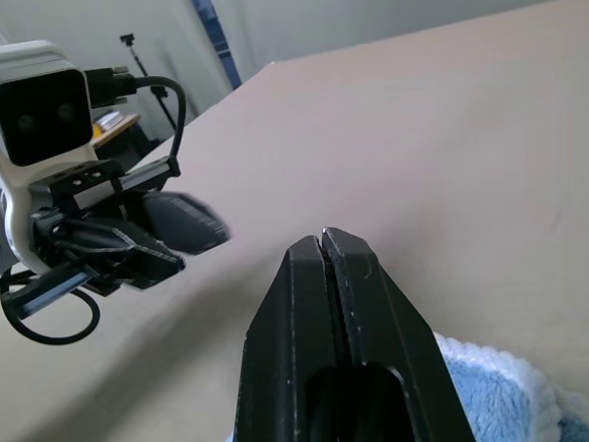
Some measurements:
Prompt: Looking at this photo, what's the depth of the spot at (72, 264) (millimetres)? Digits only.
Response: 188

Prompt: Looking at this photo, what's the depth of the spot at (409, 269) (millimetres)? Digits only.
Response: 260

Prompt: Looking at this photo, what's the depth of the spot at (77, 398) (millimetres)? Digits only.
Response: 286

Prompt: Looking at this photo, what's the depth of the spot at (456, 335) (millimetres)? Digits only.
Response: 209

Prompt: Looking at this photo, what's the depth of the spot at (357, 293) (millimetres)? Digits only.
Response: 70

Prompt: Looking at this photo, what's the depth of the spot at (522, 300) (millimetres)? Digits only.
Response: 213

